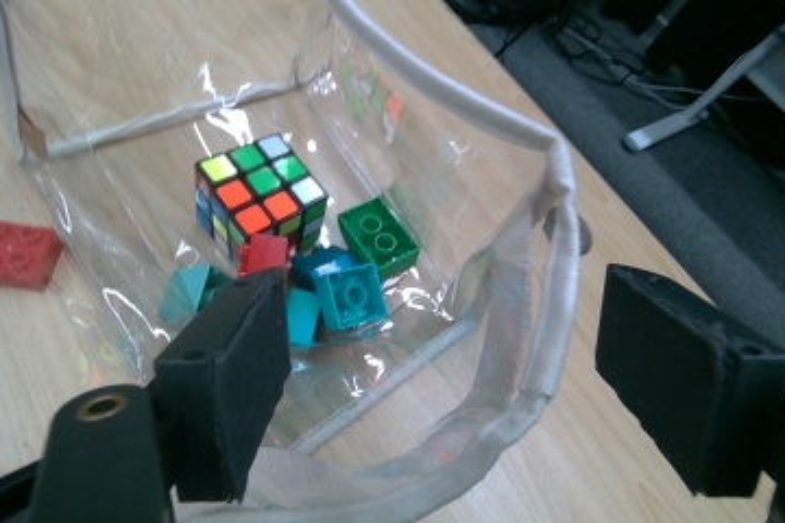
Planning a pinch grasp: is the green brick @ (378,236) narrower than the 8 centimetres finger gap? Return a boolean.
true
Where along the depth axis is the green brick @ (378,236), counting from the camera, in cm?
Its depth is about 29.7 centimetres.
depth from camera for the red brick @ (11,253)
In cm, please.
The depth is 24.6 centimetres.
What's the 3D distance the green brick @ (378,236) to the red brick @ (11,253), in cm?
Approximately 19.6 centimetres.
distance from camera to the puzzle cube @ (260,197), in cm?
It's about 26.4 centimetres away.
